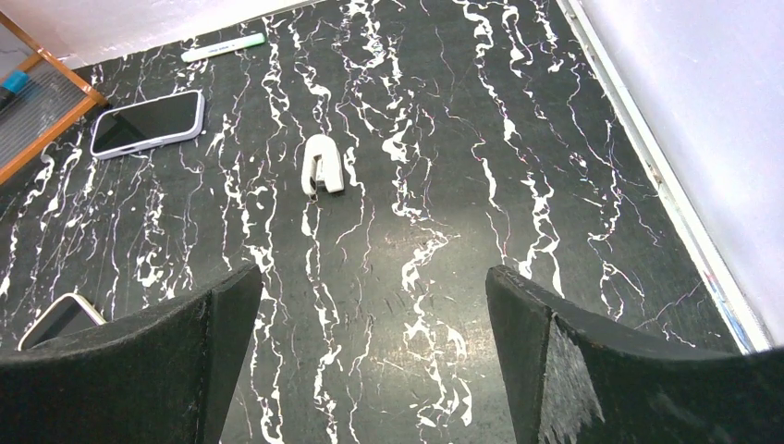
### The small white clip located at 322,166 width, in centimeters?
about 4.0 cm

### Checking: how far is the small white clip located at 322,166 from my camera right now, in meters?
about 0.427 m

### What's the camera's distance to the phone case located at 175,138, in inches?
about 19.9 in

